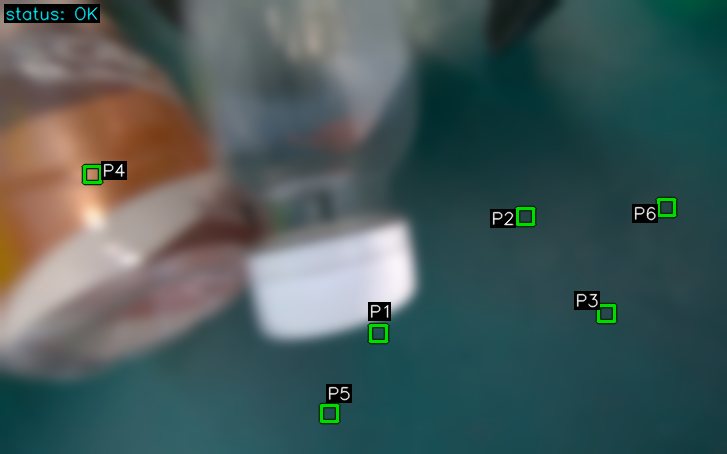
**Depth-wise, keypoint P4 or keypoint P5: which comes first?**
Keypoint P4 is closest.

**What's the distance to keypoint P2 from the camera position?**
I'd estimate 99 millimeters.

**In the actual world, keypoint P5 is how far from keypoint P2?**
roughly 101 millimeters

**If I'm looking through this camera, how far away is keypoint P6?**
About 92 millimeters from the camera.

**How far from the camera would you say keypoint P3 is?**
I'd estimate 95 millimeters.

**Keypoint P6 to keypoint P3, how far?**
It's about 39 millimeters.

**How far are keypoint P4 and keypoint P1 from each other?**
93 millimeters

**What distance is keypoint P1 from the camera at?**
Depth: 107 millimeters.

